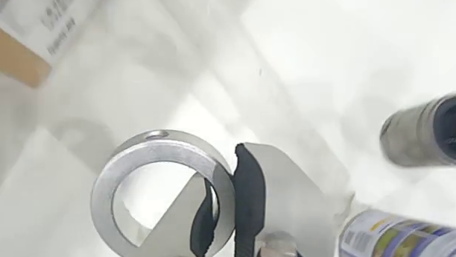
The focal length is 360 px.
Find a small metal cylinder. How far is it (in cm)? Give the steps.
Position in the image: (451, 129)
Edges: (436, 99), (437, 164)
Apparent span = sqrt((437 - 436)**2 + (164 - 99)**2) = 65 px
True span ~ 4.5 cm
Depth = focal length * true span / apparent span = 360 * 4.5 / 65 = 24.9 cm
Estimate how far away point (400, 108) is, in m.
0.311
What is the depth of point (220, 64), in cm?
30.3
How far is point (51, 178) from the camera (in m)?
0.294
